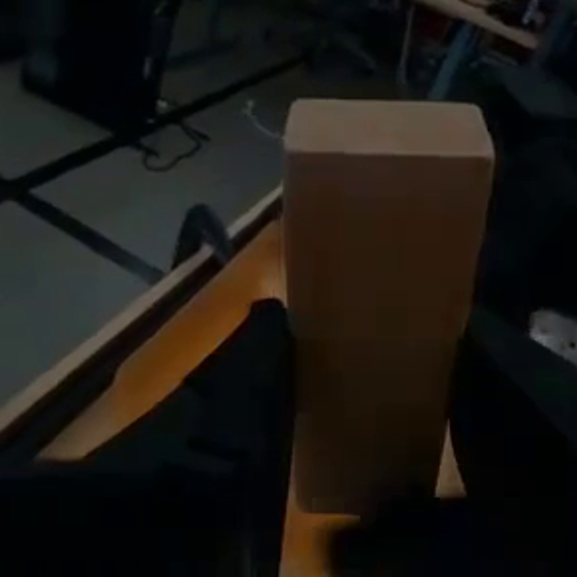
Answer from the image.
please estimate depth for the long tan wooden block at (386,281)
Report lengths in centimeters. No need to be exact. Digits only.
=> 8
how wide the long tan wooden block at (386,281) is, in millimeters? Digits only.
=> 25
